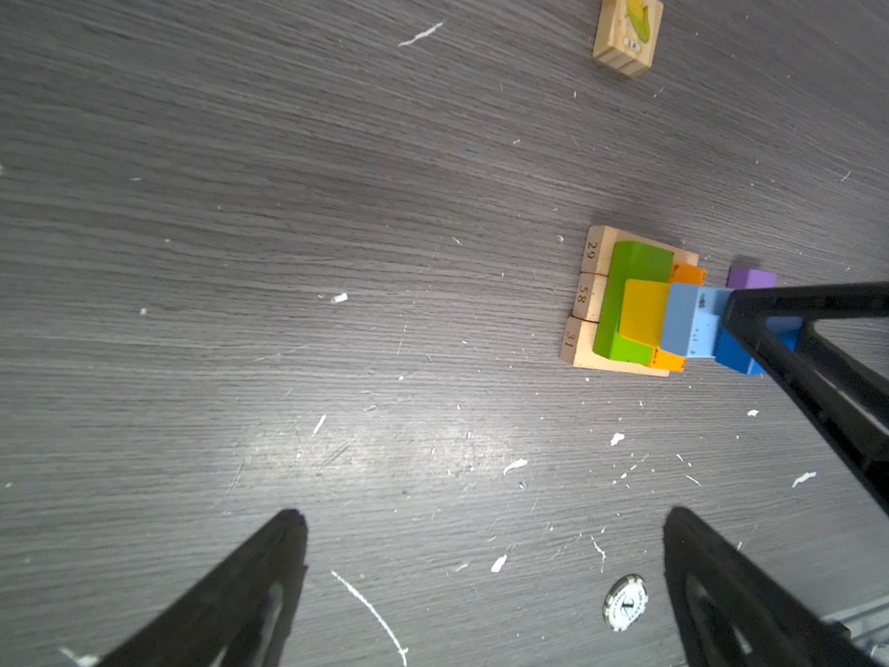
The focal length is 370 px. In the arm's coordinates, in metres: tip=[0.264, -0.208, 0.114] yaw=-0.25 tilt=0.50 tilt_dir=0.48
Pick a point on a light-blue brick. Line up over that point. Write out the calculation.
Light-blue brick: at (694, 304)
Going straight down, the gripper lands at: (397, 397)
Offset right in the image ≈ 0.110 m
Offset up in the image ≈ 0.047 m
Image right, in the arm's axes = (cos(yaw), sin(yaw)) = (cos(-0.25), sin(-0.25)) = (0.969, -0.247)
Image up, in the arm's axes = (-sin(yaw), cos(yaw)) = (0.247, 0.969)
Move = offset right × image right + offset up × image up = 0.110 × (0.969, -0.247) + 0.047 × (0.247, 0.969) = (0.118, 0.018) m
New position = tip + move = (0.264, -0.208) + (0.118, 0.018) = (0.382, -0.190) m
Distance to move = √(0.118² + 0.018²) = 0.119 m
Already lined up (within 0.02 m)? 0.119 ≥ 0.02, so no
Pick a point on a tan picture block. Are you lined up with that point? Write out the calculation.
Tan picture block: at (590, 283)
Going straight down, the gripper lands at: (397, 397)
Offset right in the image ≈ 0.107 m
Offset up in the image ≈ 0.052 m
Image right, in the arm's axes = (cos(yaw), sin(yaw)) = (cos(-0.25), sin(-0.25)) = (0.969, -0.247)
Image up, in the arm's axes = (-sin(yaw), cos(yaw)) = (0.247, 0.969)
Move = offset right × image right + offset up × image up = 0.107 × (0.969, -0.247) + 0.052 × (0.247, 0.969) = (0.117, 0.024) m
New position = tip + move = (0.264, -0.208) + (0.117, 0.024) = (0.381, -0.184) m
Distance to move = √(0.117² + 0.024²) = 0.119 m
Lined up (within 0.02 m)? 0.119 ≥ 0.02, so no
